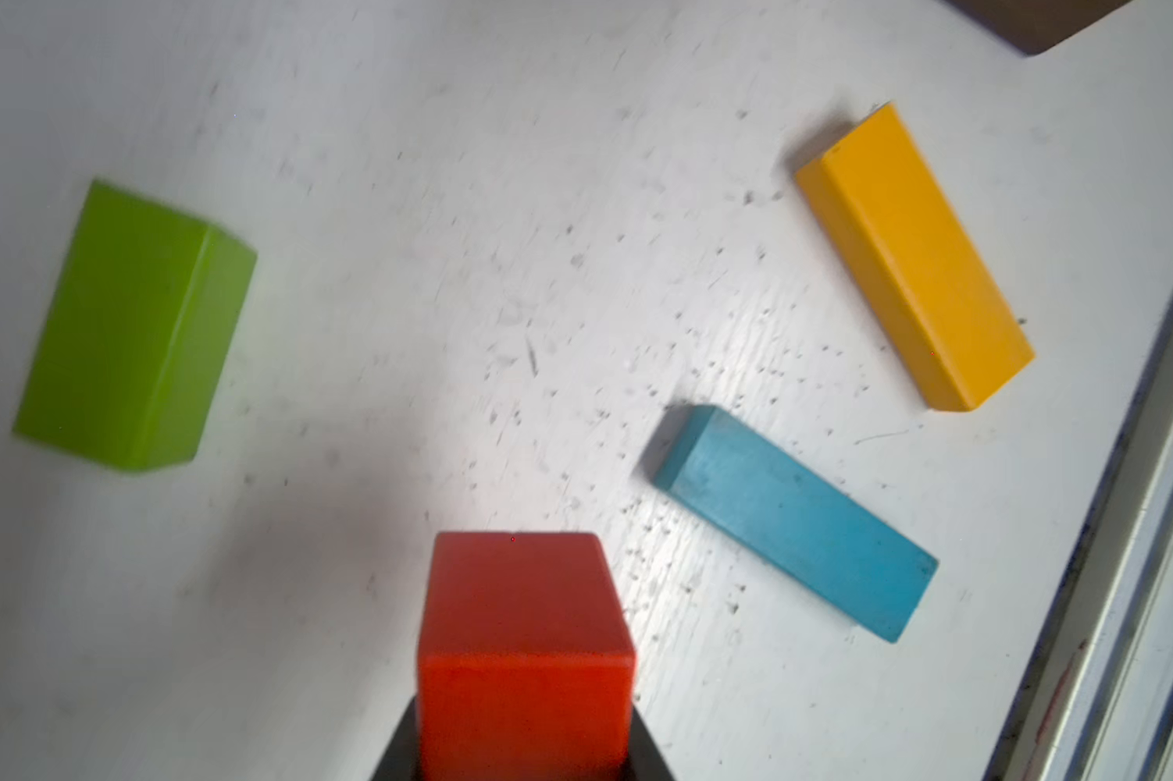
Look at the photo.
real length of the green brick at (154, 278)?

0.059 meters

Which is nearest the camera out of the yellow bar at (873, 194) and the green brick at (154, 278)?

The green brick

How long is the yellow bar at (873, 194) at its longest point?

0.090 meters

